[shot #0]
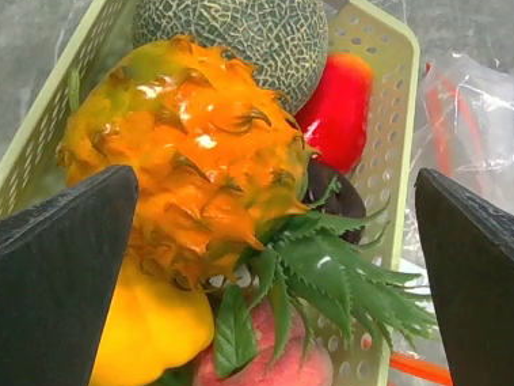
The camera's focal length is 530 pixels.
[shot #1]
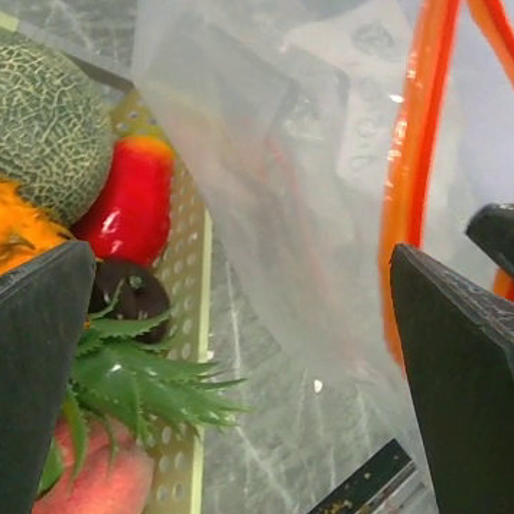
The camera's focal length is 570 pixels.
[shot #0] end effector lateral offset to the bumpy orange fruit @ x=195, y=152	4.0 centimeters left
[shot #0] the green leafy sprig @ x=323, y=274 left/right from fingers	1.1 centimeters right
